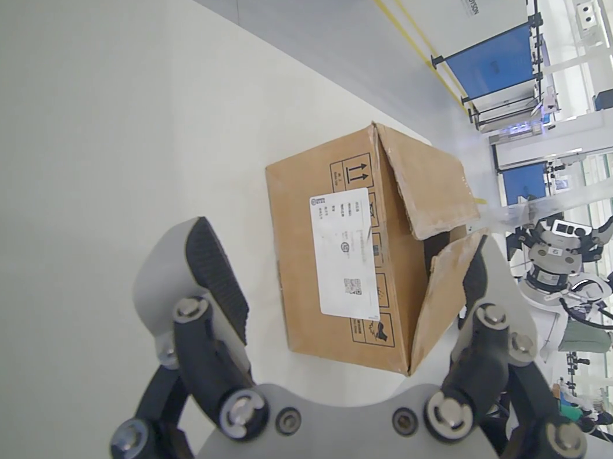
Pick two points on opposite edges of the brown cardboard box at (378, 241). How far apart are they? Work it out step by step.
Physical size ≈ 23.5 cm
Endpoints: (364, 129), (395, 370)
Apparent size = √((395 − 364)² + (370 − 129)²) = 243 px
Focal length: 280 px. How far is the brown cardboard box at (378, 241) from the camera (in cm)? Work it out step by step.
Distance = focal length × physical size / apparent size = 280 × 23.5 / 243 = 27.1 cm
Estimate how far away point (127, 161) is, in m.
0.233
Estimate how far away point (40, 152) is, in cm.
18.7
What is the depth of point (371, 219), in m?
0.275
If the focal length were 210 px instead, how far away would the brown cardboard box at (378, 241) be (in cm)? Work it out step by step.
Distance = focal length × physical size / apparent size = 210 × 23.5 / 243 = 20.3 cm
